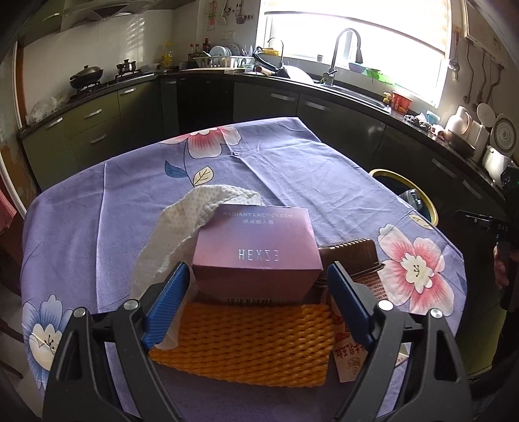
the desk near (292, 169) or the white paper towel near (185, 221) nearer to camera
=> the white paper towel
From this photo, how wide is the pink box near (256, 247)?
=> 7.6 cm
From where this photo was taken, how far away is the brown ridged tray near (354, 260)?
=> 13.6 cm
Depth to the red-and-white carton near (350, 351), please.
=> 11.0 cm
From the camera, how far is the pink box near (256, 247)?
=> 11.9 cm
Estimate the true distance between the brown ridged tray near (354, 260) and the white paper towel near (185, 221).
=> 12.9 cm
